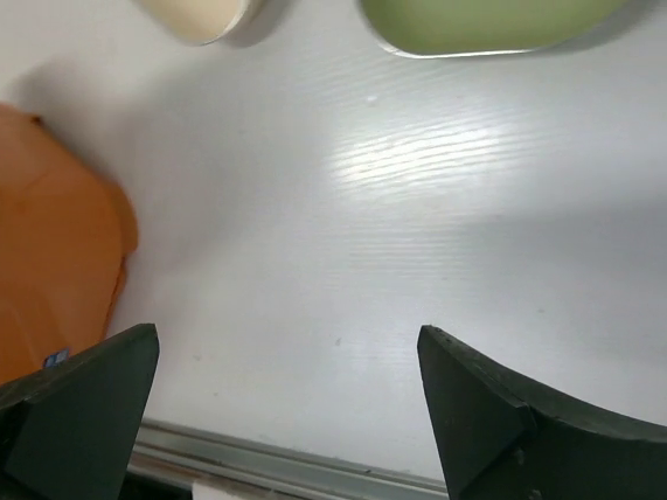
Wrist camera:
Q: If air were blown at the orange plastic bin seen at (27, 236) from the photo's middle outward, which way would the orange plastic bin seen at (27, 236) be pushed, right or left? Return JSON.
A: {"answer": "left"}
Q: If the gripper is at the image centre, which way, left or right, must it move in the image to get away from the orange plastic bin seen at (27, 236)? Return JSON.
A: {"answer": "right"}
